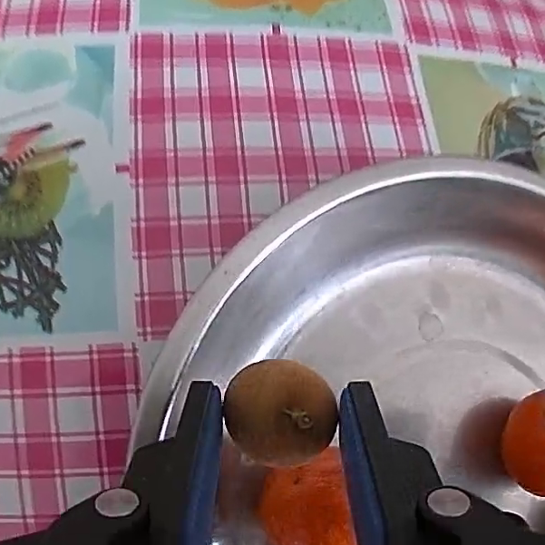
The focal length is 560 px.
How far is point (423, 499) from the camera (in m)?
0.078
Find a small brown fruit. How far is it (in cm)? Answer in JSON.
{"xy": [279, 412], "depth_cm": 11.7}
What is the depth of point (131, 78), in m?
0.207
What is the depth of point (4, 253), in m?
0.177
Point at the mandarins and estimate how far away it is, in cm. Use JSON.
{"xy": [311, 505], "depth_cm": 14.5}
